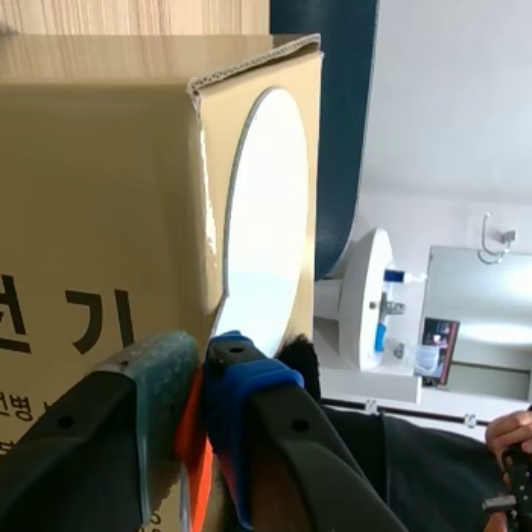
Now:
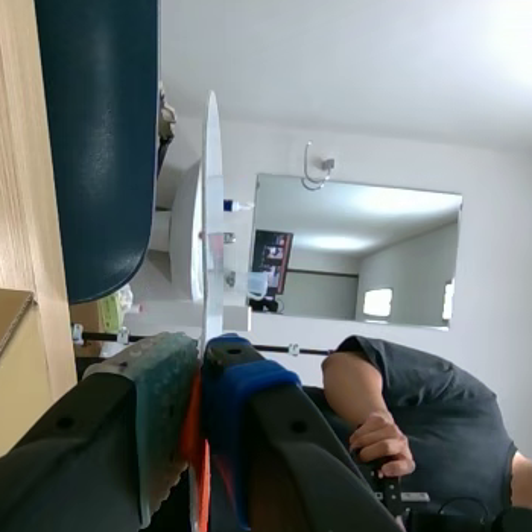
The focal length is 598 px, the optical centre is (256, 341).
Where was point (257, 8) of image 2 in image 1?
[443, 76]
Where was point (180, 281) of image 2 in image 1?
[348, 351]
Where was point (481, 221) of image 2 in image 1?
out of view
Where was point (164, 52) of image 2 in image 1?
hidden
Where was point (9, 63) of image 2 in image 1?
[247, 9]
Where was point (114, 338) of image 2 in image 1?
hidden
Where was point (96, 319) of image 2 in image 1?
hidden
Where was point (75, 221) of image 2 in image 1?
hidden
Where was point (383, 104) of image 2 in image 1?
out of view
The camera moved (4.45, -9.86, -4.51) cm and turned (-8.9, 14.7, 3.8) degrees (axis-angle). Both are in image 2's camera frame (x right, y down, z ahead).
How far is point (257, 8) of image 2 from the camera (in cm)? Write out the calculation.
In image 1: (443, 76)
Lens distortion: small
Without the rotation = (443, 76) rotated by (8.9, -14.7, -3.8) degrees = (271, -37)
Disparity in y = -37 - 8 = -45 px
Pixels from centre = -37 - 341 = -378 px
Depth = (focal length * move down - pixels from centre * move ahead) / disparity = (598 * (-9.86) - (-378) * (-4.51)) / (-45) = (-5896.28 - 1704.78) / (-45) = -7601.06 / (-45) = 168.9 cm
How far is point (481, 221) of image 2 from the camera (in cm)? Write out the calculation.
In image 1: out of view, so can't triangulate
Estimated depth: about 254.9 cm
